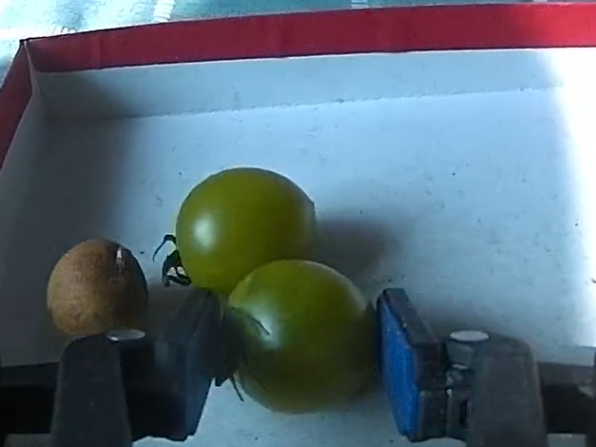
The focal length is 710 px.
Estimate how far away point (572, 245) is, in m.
0.197
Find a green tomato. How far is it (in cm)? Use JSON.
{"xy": [307, 334], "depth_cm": 13.3}
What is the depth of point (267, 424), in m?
0.154
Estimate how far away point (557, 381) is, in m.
0.093
